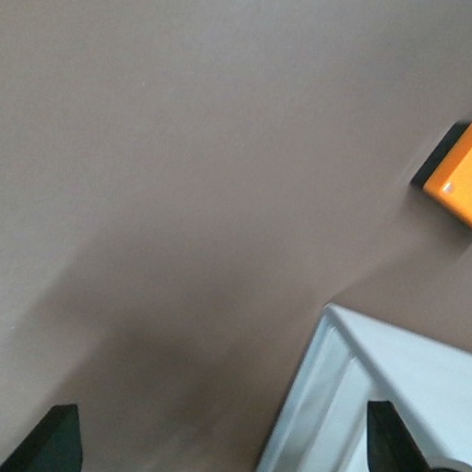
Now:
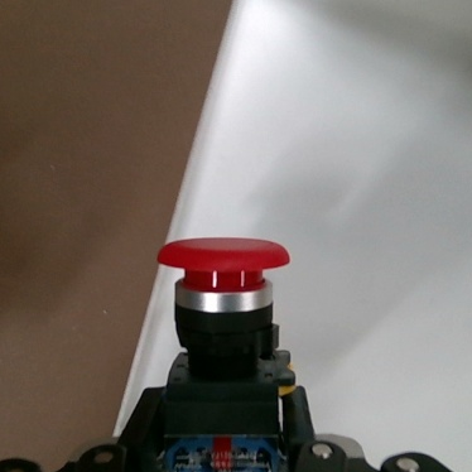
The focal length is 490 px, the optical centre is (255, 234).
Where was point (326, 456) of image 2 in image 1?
on the gripper
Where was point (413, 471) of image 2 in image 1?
on the gripper
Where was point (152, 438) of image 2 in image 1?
on the gripper
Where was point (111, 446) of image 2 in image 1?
on the gripper
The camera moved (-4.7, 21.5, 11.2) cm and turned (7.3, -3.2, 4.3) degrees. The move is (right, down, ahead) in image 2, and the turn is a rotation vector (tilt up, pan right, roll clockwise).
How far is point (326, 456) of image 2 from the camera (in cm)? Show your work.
Same point in image 1: it moves with the camera, so can't triangulate
Depth by eye ≈ 11.4 cm
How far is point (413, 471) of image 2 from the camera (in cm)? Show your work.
Same point in image 1: it moves with the camera, so can't triangulate
Depth by eye ≈ 10.5 cm
